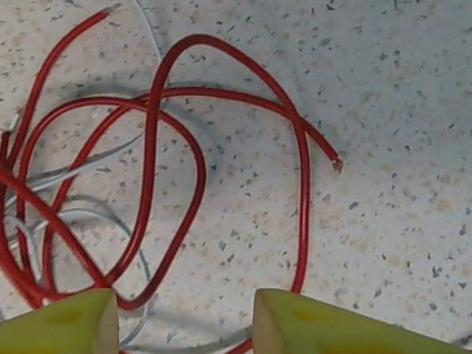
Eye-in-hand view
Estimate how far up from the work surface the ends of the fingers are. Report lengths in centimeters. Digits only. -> 9.1
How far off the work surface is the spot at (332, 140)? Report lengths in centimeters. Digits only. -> 0.0
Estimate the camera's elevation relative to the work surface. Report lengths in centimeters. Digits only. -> 18.5
